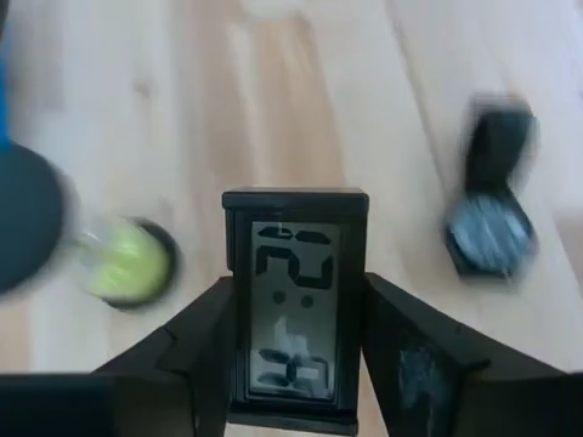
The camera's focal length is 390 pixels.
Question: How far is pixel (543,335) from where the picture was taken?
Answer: Approx. 6.9 inches

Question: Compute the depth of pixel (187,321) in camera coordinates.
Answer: Approx. 2.9 inches

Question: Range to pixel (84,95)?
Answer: Approx. 8.9 inches

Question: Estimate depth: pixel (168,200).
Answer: Approx. 8.0 inches

